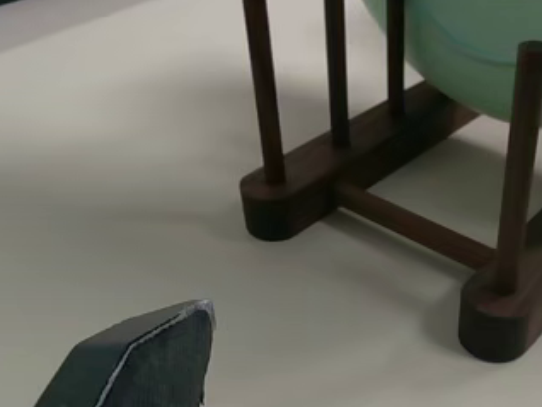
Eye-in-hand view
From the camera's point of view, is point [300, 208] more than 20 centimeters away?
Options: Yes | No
Yes
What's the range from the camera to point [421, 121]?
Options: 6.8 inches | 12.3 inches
12.3 inches
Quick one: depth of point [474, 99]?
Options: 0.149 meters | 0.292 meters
0.292 meters
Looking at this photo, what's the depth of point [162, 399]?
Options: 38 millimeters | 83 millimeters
83 millimeters
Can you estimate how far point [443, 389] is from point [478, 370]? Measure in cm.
1.4 centimeters
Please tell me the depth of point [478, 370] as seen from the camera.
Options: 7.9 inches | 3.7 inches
7.9 inches
